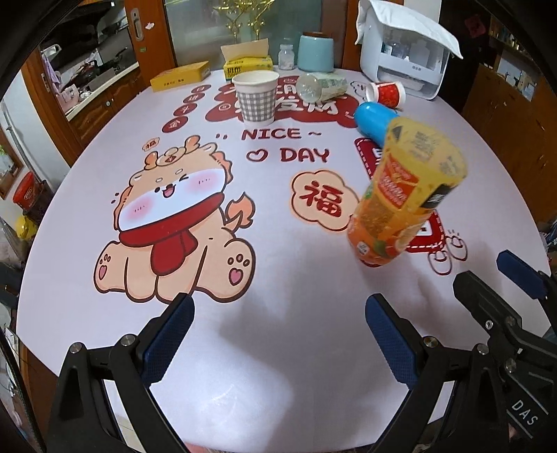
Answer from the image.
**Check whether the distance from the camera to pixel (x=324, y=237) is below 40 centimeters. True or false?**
True

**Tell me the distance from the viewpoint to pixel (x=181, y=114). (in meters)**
0.371 meters from the camera.

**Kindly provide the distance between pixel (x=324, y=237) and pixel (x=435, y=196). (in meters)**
roughly 0.123 meters

